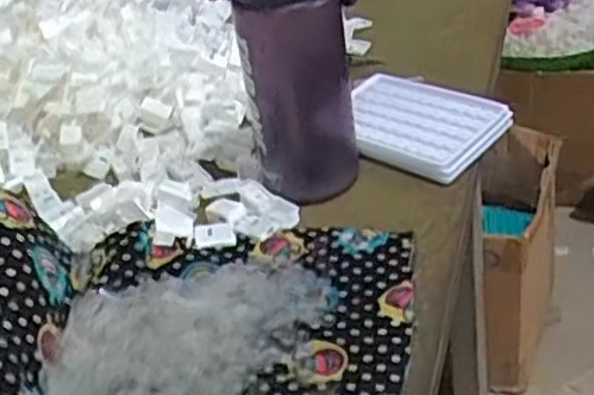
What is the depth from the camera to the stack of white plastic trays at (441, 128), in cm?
62.8
